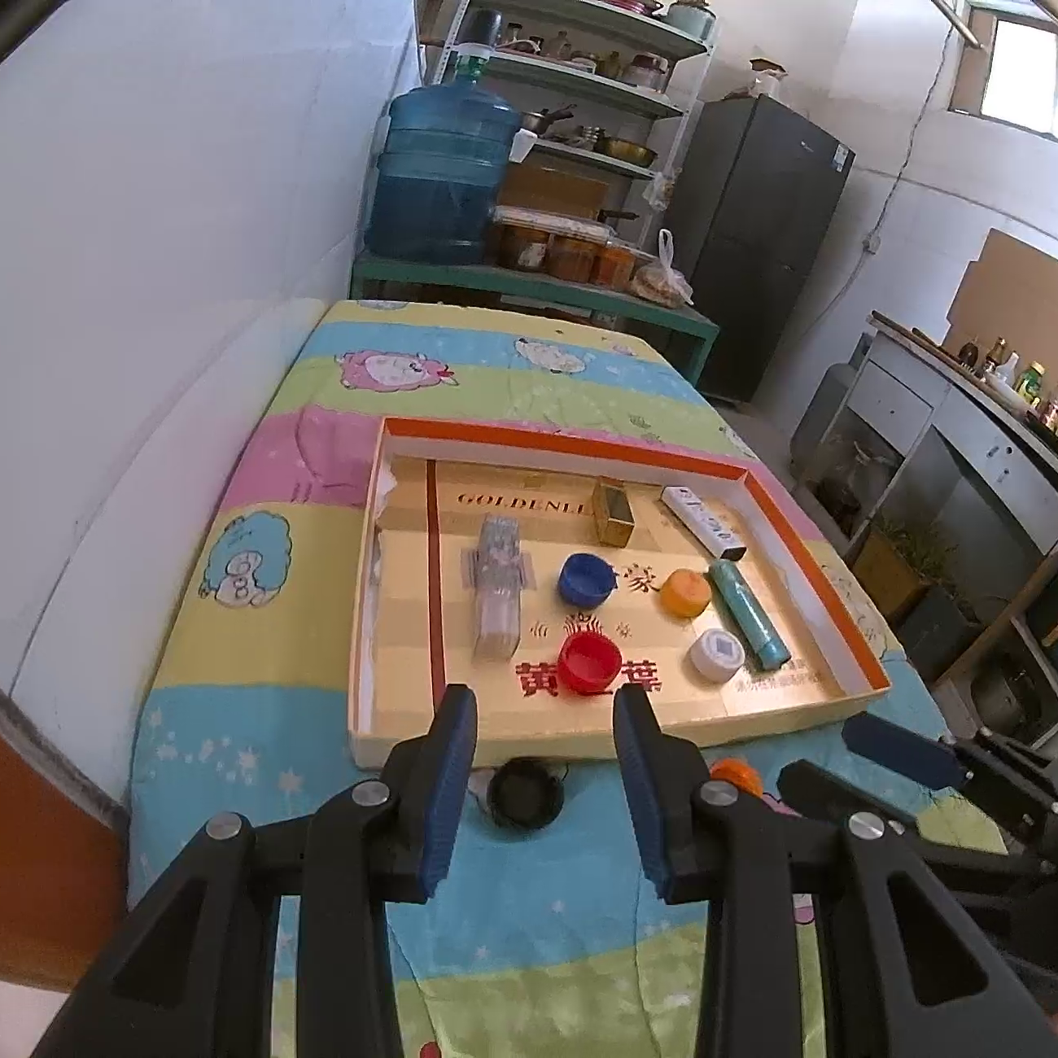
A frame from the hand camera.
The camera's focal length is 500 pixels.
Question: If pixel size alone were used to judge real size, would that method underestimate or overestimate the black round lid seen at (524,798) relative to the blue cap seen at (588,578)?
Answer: Overestimate

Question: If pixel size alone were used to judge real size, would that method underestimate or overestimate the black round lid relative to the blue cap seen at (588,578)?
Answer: Overestimate

